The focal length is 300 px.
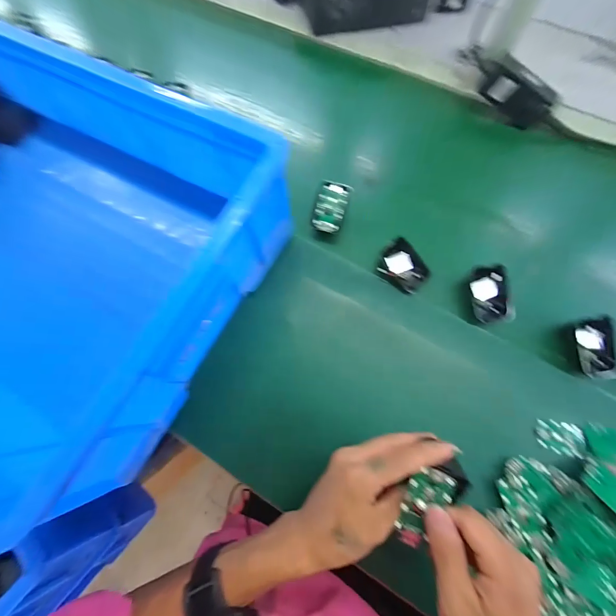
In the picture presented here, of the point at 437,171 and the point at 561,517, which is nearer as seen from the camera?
the point at 561,517

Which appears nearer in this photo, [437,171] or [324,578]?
[324,578]

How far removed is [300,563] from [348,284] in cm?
31.7

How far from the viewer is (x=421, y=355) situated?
1.223 ft

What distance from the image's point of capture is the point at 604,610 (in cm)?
27.0

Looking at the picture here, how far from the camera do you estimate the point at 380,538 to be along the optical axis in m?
0.24

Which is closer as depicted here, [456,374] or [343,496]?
[343,496]

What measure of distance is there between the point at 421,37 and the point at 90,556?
3.450 feet

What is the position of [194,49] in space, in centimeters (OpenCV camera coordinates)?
(-59.9, -136.5, 156.6)

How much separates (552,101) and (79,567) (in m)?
0.97

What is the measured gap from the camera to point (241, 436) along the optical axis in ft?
1.32

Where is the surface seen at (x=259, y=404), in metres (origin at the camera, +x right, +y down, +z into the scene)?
(-0.069, 0.137, 0.423)

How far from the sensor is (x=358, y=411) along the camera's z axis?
408mm

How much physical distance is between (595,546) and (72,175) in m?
0.80

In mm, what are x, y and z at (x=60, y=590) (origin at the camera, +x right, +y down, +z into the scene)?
(-328, 374, 393)

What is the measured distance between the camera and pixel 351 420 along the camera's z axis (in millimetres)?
408

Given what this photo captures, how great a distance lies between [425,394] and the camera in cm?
36.3

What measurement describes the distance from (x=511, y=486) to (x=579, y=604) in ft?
0.34

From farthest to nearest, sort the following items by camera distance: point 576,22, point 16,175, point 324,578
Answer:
point 576,22 > point 16,175 > point 324,578

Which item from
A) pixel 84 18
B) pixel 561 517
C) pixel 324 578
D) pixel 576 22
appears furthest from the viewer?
pixel 84 18

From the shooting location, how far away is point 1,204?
0.44 m

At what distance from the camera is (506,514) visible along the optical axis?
303mm

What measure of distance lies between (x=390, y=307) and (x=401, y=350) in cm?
6.0
